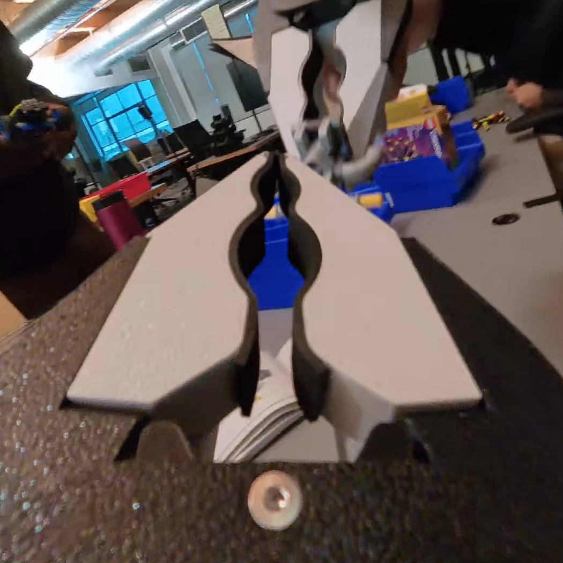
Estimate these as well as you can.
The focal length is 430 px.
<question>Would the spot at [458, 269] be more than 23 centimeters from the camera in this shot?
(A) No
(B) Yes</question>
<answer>(B)</answer>
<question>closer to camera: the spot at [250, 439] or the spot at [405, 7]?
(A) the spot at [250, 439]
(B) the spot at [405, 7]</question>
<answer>(B)</answer>
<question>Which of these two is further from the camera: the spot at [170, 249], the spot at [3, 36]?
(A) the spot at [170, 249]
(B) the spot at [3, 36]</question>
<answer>(B)</answer>
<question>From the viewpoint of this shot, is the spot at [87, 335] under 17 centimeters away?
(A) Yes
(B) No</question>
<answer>(A)</answer>
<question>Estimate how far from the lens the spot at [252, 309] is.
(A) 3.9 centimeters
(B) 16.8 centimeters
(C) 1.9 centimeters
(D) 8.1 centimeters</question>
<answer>(D)</answer>
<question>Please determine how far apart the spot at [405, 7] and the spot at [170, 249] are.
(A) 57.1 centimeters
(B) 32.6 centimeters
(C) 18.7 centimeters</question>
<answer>(C)</answer>
